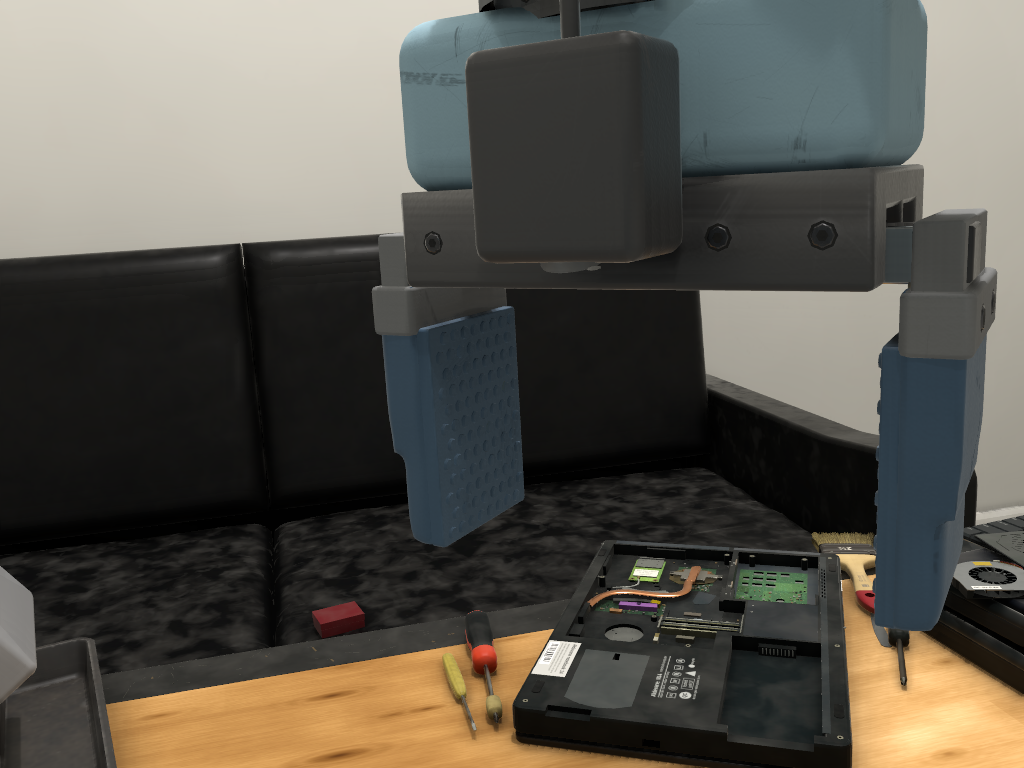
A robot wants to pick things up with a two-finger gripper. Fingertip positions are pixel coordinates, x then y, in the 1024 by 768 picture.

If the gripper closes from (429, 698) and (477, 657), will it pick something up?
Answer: No

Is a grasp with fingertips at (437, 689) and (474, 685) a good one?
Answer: Yes

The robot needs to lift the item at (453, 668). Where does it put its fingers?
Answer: [[437, 691], [475, 684]]

